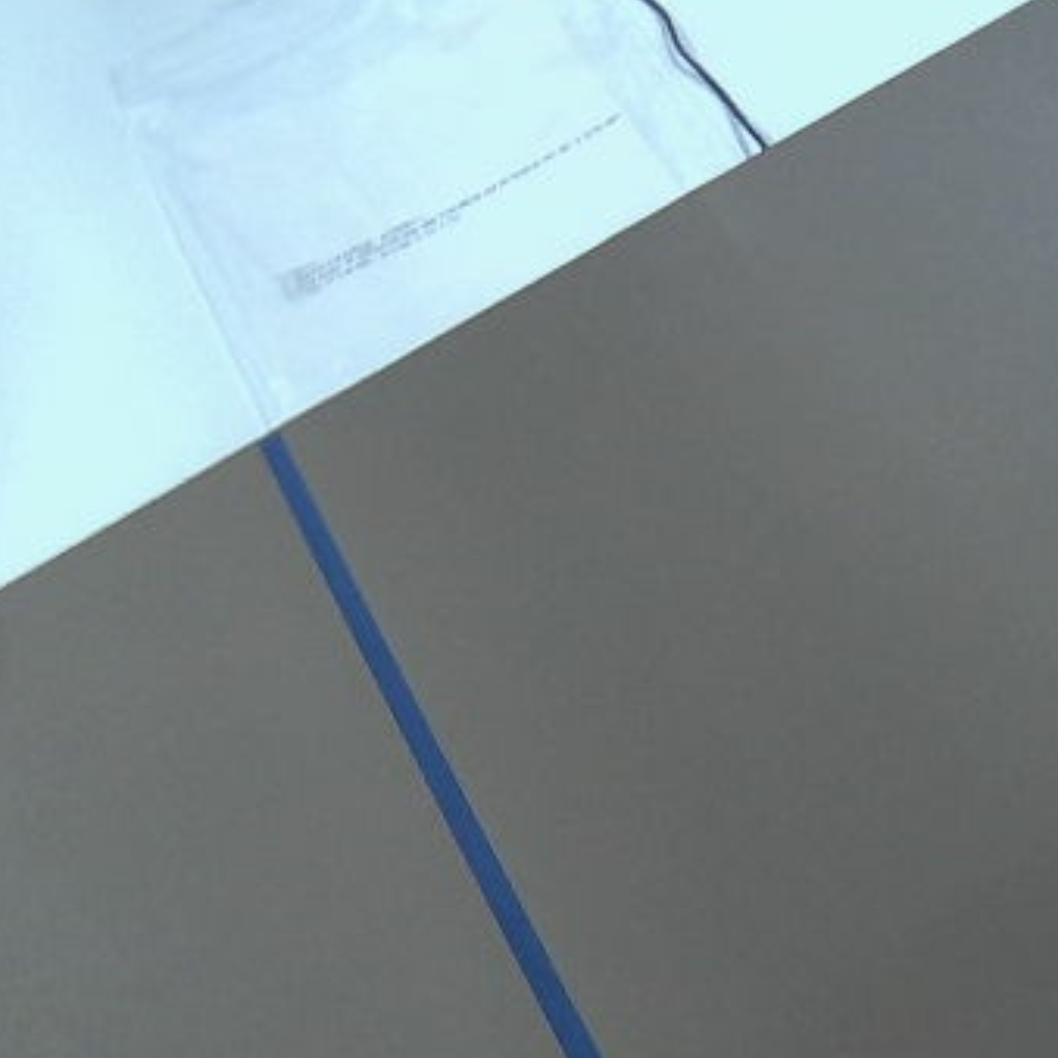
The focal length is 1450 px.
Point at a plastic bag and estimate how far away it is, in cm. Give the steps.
Position in the image: (407, 129)
Edge pixels: (187, 254), (632, 0)
Size in the image = √((632 - 187)² + (254 - 0)²) = 512 px
Real size ≈ 28.8 cm
Distance from the camera = focal length × real size / size in the image = 1450 × 28.8 / 512 = 81.6 cm
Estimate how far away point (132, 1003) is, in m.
0.506
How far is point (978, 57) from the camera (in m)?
0.628
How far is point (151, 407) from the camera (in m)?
0.760
